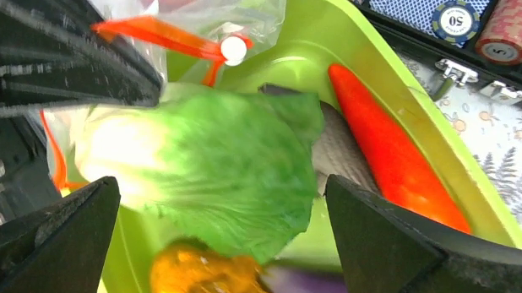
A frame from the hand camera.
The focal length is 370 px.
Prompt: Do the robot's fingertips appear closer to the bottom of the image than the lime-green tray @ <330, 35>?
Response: Yes.

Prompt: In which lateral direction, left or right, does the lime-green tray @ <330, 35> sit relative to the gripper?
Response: Right.

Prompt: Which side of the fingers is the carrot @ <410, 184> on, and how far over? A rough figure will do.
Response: Right: 14 cm.

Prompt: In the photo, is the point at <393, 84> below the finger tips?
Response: No.

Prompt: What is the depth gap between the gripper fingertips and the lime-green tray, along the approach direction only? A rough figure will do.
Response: 18 cm.

